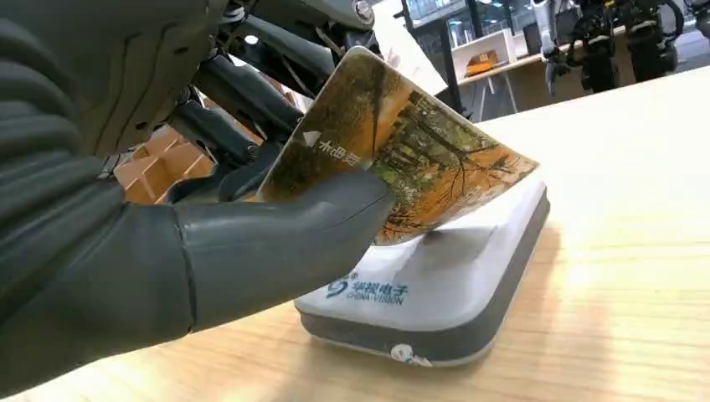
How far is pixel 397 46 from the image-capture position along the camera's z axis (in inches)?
35.69

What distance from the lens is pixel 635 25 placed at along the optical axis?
1.764 m

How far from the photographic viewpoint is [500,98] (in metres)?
2.831

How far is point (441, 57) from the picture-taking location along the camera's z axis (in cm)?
131.4

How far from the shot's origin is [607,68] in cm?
188.8

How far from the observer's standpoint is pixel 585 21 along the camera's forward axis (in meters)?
1.779
